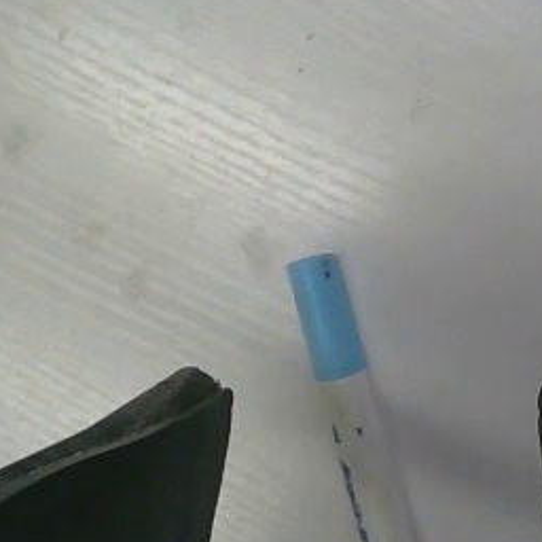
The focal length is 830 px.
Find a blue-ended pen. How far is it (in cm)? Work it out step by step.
Pixel: (373, 490)
Endpoints: (349, 500), (398, 487)
Size in the image = √((398 − 349)² + (500 − 487)²) = 51 px
Actual size ≈ 1.3 cm
Depth = focal length × actual size ÷ size in the image = 830 × 1.3 ÷ 51 = 21.2 cm
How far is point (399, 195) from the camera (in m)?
0.21
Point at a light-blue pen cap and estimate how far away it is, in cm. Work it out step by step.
Pixel: (327, 316)
Endpoints: (310, 256), (343, 377)
Size in the image = √((343 − 310)² + (377 − 256)²) = 125 px
Actual size ≈ 3.0 cm
Depth = focal length × actual size ÷ size in the image = 830 × 3.0 ÷ 125 = 19.9 cm
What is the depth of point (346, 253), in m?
0.21
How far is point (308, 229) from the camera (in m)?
0.21
